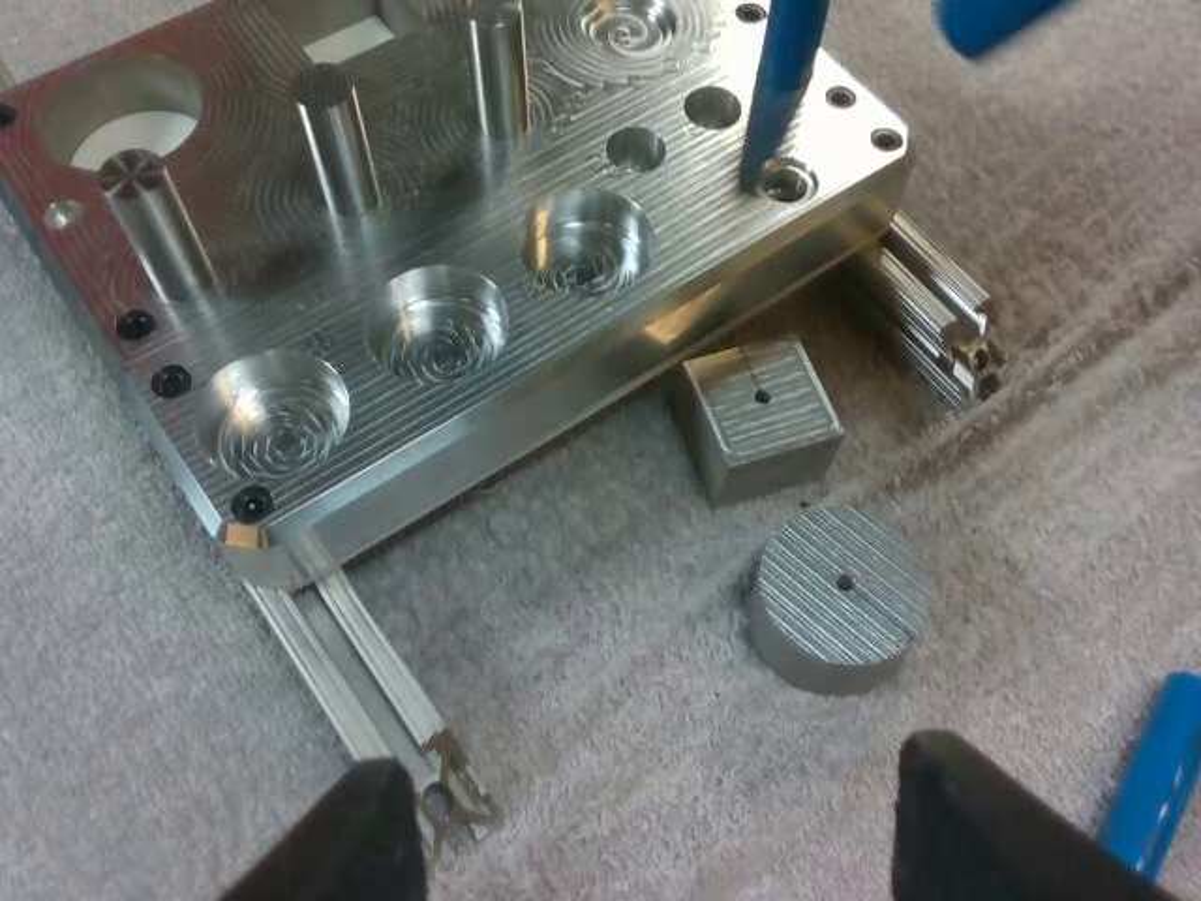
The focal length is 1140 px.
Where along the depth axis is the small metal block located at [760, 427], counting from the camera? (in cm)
34.6

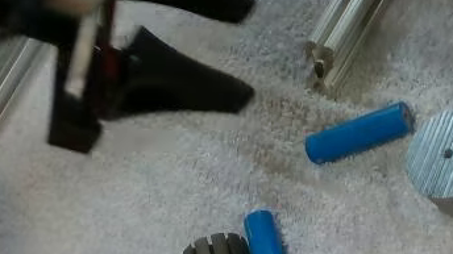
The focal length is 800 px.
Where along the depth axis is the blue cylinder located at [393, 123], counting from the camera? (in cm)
45.2

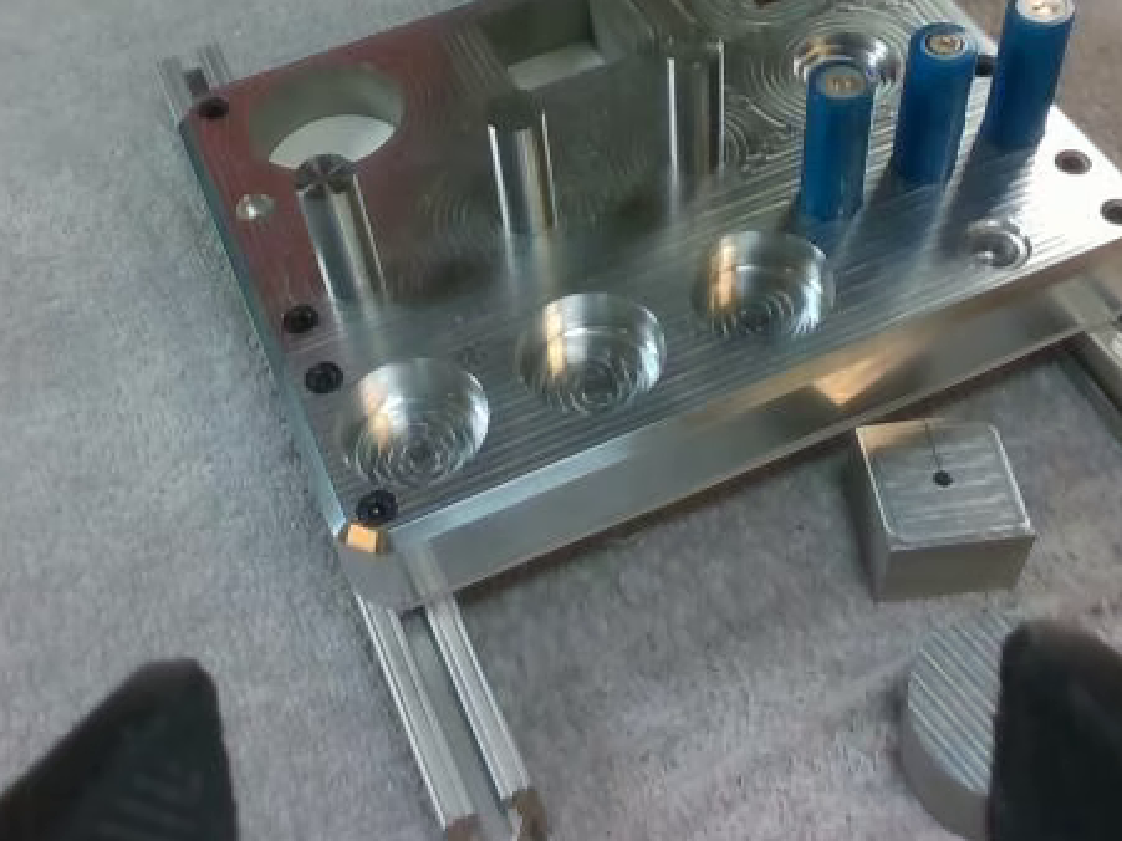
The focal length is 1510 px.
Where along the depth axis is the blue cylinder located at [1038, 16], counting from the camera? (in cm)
41.3

